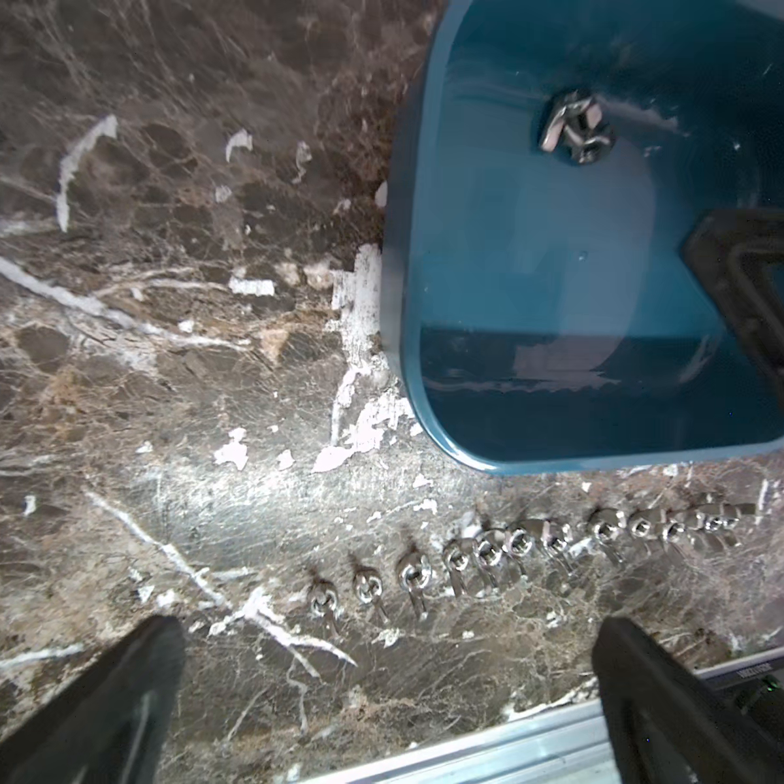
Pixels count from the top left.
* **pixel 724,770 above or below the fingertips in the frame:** below
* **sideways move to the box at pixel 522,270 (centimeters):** right: 7
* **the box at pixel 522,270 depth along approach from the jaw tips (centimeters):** 16
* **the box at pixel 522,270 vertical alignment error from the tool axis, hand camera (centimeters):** up: 4
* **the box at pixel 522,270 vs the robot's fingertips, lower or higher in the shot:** higher
